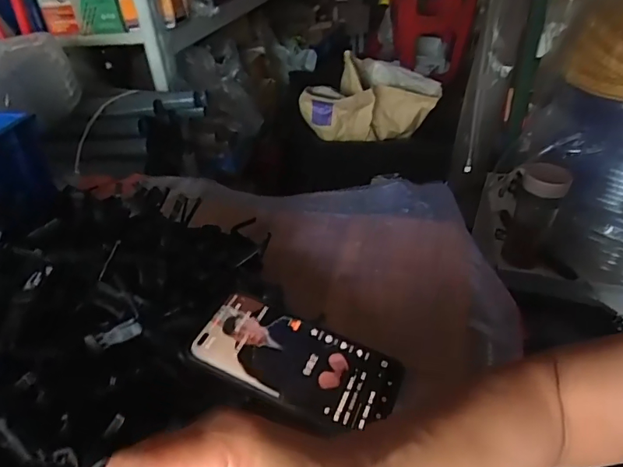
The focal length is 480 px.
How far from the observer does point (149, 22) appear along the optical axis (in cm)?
93.3

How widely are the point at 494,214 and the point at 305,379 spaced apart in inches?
29.72

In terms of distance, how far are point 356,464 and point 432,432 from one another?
6.4 centimetres

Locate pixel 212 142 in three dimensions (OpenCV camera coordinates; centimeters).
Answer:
(-24.3, -22.4, 116.5)

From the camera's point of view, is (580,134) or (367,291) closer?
(367,291)

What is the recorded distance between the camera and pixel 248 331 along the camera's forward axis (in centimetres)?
39.2

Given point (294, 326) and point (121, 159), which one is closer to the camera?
point (294, 326)

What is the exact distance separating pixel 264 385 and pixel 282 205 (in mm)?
319

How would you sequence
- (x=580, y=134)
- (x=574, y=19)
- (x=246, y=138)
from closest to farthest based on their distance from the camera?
1. (x=580, y=134)
2. (x=574, y=19)
3. (x=246, y=138)

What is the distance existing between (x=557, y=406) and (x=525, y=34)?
2.813 ft

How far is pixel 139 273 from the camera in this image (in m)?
0.390

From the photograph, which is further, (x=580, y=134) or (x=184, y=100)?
(x=184, y=100)

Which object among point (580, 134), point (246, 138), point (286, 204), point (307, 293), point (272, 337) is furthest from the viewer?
point (246, 138)

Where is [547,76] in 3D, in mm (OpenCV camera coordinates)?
(436, -290, 882)

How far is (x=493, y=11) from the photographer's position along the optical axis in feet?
3.312

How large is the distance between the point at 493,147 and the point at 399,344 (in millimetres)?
1029

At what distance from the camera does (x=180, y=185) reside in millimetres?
675

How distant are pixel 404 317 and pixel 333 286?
0.080 m

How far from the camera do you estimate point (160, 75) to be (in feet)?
3.376

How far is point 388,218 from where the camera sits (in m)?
0.577

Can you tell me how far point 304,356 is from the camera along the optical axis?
38.5 centimetres

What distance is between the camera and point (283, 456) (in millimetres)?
199

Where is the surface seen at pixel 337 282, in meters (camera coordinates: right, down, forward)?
(0.027, 0.051, 0.495)
